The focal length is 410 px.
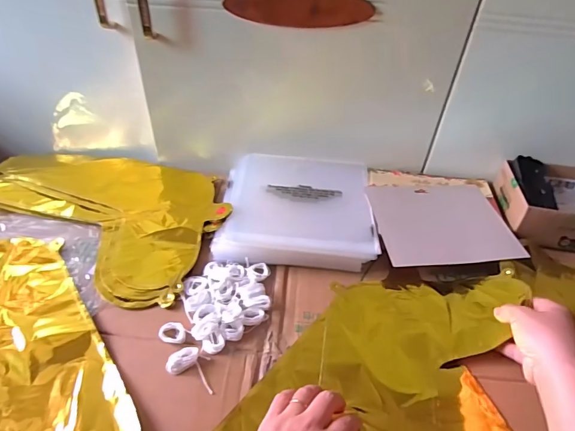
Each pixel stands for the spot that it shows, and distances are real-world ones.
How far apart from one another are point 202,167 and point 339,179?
246 millimetres

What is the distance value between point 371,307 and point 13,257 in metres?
0.490

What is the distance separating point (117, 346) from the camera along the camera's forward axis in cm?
47.3

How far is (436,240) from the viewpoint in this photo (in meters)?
0.592

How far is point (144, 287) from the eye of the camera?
1.724 feet

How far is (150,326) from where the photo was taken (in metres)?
0.492

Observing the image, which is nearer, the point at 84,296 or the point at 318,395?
the point at 318,395

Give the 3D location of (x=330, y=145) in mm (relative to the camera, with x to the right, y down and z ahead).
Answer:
(77, -127, 745)

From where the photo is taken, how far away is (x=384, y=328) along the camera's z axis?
0.502 meters

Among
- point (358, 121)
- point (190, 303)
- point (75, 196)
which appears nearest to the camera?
point (190, 303)

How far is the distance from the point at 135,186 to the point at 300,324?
1.274 feet

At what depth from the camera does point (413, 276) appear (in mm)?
568

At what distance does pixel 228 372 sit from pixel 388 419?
0.578 ft

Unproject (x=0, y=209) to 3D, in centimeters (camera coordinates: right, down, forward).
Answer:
(-44.4, -1.0, 63.9)

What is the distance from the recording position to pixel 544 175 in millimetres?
668

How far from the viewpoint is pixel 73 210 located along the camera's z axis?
63.8 centimetres

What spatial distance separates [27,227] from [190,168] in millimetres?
266

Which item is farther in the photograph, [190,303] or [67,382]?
[190,303]

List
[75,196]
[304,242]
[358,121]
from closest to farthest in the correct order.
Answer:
[304,242] < [75,196] < [358,121]

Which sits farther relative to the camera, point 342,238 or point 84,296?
point 342,238

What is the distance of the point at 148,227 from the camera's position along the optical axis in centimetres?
60.5

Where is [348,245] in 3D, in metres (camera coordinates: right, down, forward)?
(0.084, 0.041, 0.572)

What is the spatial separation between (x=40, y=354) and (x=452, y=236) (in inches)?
21.71
